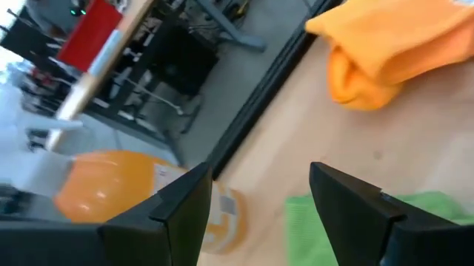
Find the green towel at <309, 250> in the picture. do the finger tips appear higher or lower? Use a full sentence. In the picture, the finger tips appear higher than the green towel at <309, 250>.
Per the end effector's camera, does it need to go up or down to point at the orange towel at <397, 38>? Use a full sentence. In the camera picture, the vertical way to aim at the orange towel at <397, 38> is up.
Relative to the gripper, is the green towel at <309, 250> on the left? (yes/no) No
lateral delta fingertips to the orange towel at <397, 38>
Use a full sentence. With respect to the gripper tips, the lateral displacement of the orange towel at <397, 38> is 5.4 in to the right.
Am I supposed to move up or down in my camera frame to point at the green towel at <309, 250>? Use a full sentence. In the camera picture, the jaws need to travel toward the green towel at <309, 250> by going down.
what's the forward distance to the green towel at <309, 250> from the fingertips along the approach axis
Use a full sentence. The axial distance from the jaws to the green towel at <309, 250> is 3.1 in.
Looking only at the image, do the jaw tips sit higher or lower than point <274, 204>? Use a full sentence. In the image, the jaw tips appear higher than point <274, 204>.
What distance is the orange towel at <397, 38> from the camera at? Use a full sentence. The distance from the camera to the orange towel at <397, 38> comes out to 8.6 in.
